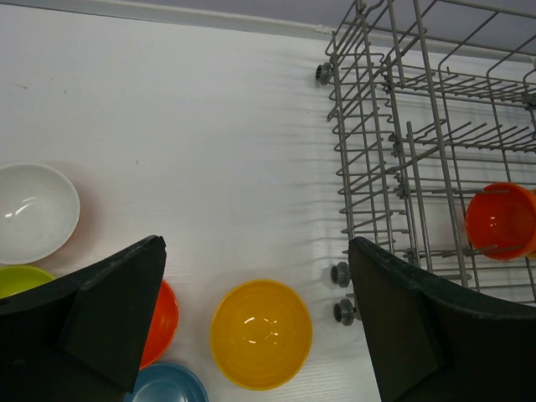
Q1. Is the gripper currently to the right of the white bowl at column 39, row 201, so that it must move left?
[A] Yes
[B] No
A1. A

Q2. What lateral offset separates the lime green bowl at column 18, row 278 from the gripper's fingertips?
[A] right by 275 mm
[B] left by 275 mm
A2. B

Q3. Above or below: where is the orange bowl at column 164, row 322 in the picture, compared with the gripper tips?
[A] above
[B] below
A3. B

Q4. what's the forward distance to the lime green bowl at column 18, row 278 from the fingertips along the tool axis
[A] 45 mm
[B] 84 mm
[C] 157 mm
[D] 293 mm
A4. B

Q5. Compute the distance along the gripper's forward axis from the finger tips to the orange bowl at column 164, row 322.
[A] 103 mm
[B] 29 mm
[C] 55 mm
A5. C

